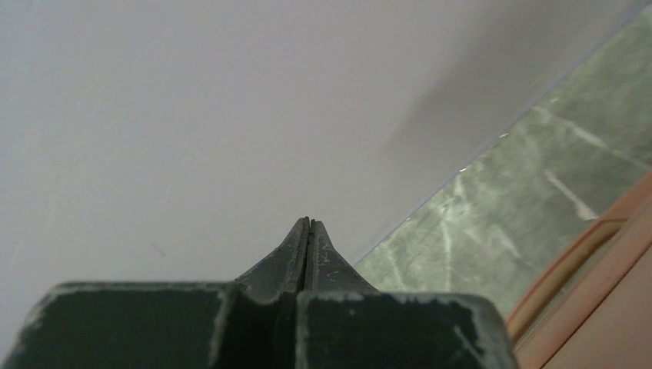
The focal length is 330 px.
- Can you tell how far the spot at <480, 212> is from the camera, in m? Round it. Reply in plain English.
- From the viewpoint of this photo, the spot at <480, 212> is 0.29 m away.
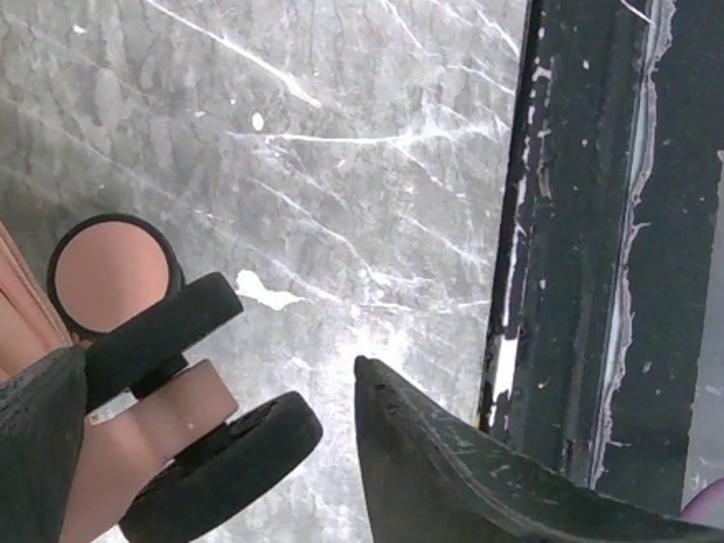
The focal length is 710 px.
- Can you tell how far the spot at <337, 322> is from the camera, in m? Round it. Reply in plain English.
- From the viewpoint of this photo, the spot at <337, 322> is 0.36 m away.
